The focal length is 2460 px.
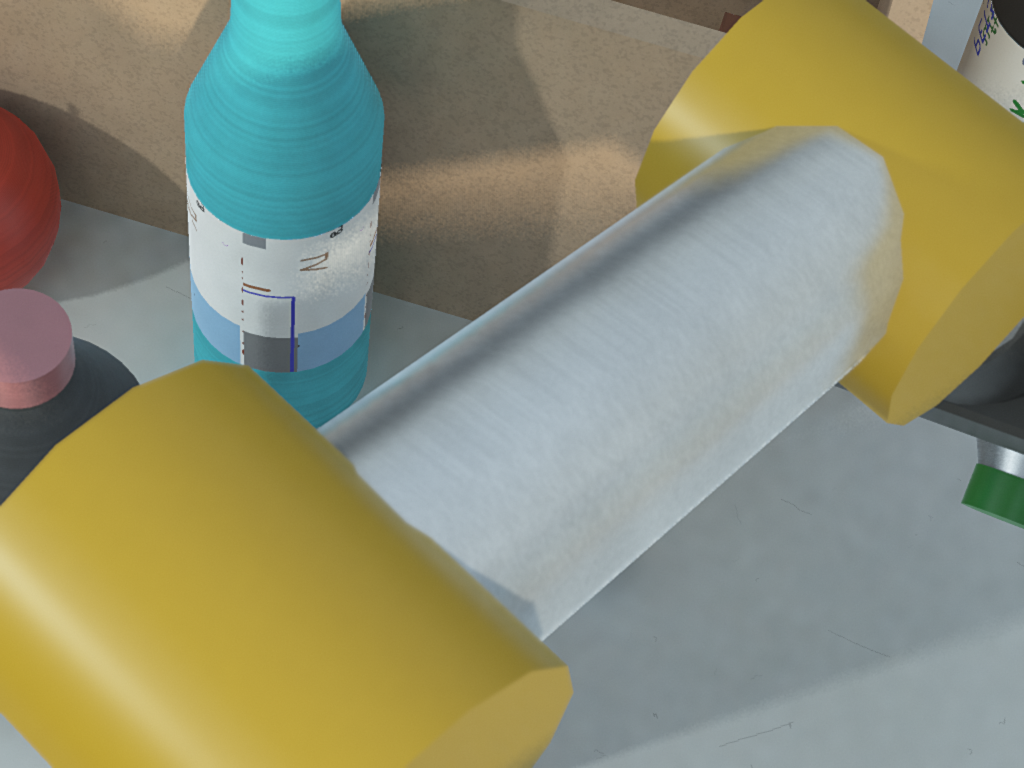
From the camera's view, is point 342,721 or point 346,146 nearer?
point 342,721

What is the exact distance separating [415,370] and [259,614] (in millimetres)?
80

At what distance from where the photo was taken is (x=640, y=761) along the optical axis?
30.93 inches

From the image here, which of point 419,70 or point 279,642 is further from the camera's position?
point 419,70

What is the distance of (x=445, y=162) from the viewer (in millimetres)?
799

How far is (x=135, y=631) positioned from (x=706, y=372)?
0.126 meters

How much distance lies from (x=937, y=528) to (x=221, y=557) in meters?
0.517

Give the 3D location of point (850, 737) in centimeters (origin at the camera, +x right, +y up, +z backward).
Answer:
(11.0, -11.5, -79.7)

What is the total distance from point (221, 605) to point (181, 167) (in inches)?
19.88

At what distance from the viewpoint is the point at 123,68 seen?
0.808 m

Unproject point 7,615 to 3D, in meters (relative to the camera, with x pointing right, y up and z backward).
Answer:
(-0.076, -0.035, -0.368)

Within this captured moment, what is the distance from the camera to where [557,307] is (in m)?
0.436

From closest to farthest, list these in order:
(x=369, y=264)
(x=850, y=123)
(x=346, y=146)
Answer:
1. (x=850, y=123)
2. (x=346, y=146)
3. (x=369, y=264)

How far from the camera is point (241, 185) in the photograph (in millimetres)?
722

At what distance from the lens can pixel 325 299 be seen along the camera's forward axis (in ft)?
2.543

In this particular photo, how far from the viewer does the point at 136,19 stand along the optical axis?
78.5 cm

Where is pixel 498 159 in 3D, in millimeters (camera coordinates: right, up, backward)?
(-4, 72, -790)

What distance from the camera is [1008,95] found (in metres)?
0.826

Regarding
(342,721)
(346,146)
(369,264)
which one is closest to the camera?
(342,721)

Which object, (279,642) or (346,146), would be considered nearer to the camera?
(279,642)

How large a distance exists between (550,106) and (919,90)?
268mm

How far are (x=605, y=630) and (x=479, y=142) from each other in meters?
0.166

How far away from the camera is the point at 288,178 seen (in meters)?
0.718
